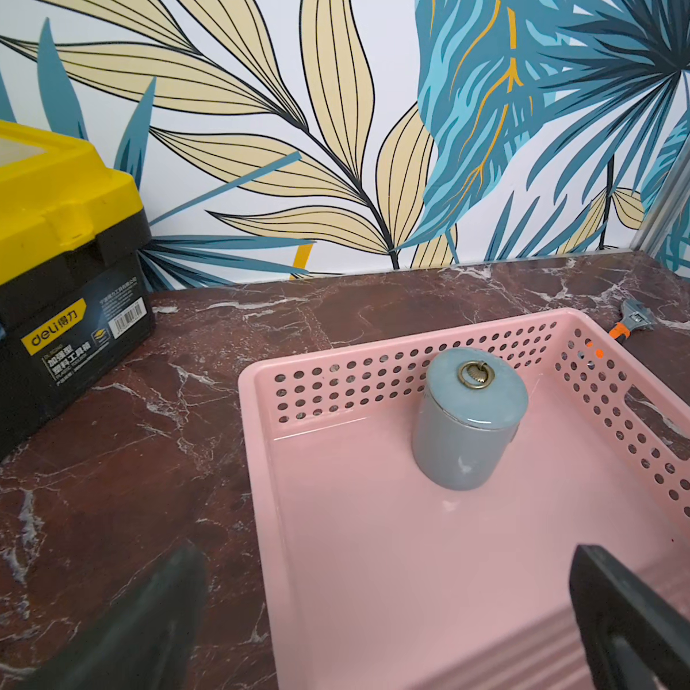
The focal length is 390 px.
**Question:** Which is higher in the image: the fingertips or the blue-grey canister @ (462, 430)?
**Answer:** The blue-grey canister @ (462, 430)

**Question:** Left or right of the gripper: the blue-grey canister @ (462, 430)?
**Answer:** Right

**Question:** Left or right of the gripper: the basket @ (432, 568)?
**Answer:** Right

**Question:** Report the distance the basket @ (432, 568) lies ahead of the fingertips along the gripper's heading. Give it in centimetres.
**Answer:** About 12.0 cm

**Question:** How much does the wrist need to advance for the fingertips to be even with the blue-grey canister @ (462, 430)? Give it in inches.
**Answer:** About 6.3 in

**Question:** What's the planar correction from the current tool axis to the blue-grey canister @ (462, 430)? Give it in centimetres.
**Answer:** 5.5 cm to the right, 9.1 cm down

